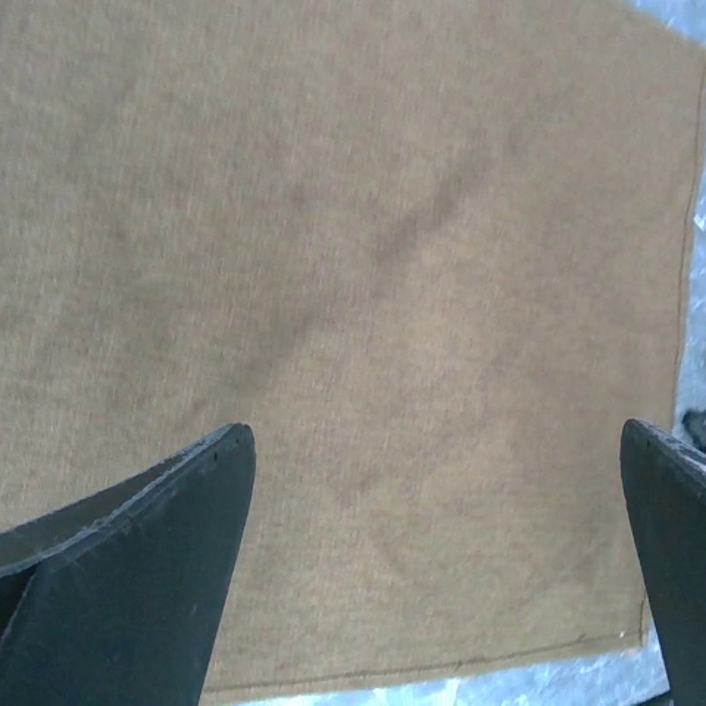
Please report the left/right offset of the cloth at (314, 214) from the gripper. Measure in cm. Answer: 6.7cm left
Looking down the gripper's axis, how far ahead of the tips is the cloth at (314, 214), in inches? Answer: 7.9in
